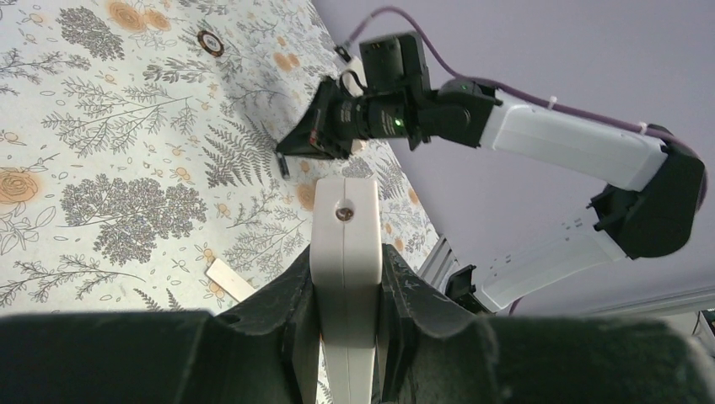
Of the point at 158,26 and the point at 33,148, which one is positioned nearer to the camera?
the point at 33,148

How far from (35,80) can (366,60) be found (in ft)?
1.03

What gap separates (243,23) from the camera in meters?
0.60

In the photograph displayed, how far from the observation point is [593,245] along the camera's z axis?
17.09 inches

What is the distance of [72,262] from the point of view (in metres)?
0.29

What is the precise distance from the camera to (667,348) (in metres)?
0.03

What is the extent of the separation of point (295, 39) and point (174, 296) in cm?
55.9

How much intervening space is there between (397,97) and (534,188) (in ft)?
1.64

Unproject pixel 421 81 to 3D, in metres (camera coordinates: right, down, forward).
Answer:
(0.070, -0.141, 0.408)

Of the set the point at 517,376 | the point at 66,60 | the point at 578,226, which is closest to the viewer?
the point at 517,376

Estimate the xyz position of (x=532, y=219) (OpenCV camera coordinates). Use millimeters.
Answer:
(386, 30, 805)

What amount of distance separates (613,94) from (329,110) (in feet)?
1.83

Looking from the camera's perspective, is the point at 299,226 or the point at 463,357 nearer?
the point at 463,357

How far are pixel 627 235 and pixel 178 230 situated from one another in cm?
48.8

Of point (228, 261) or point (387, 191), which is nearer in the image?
point (228, 261)

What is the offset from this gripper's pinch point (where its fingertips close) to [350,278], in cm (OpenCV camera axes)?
(0.0, 0.2, -4.4)

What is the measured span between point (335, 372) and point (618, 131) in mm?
388

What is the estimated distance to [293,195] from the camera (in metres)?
0.53

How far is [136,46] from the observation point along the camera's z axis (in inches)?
16.34

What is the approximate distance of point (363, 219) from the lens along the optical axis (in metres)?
0.11

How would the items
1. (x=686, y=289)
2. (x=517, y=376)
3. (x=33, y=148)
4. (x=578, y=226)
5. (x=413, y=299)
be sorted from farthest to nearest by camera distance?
(x=686, y=289)
(x=578, y=226)
(x=33, y=148)
(x=413, y=299)
(x=517, y=376)

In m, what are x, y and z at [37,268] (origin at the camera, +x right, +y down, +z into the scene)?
(-0.243, 0.047, 0.271)

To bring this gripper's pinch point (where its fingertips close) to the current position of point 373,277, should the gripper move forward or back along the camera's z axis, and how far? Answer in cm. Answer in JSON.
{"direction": "back", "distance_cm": 4.3}

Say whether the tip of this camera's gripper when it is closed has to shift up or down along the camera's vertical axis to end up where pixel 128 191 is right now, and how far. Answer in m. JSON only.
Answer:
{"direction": "up", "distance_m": 0.033}

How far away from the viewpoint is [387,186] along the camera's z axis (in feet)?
2.54

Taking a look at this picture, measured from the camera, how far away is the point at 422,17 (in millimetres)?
771

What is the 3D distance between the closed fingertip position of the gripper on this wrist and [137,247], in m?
0.28
